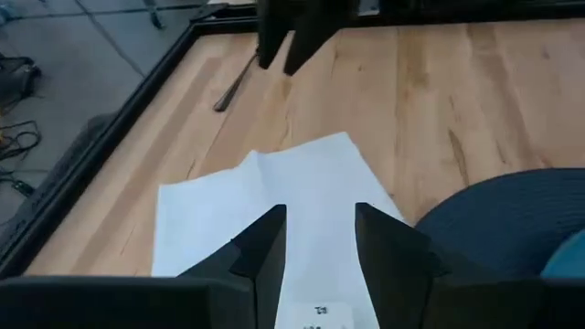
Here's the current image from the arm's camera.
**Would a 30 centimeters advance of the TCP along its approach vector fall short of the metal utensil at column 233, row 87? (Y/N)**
Y.

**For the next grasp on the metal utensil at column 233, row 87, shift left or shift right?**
Left, judging by the image.

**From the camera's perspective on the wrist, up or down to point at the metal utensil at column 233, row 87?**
Move up in the image.

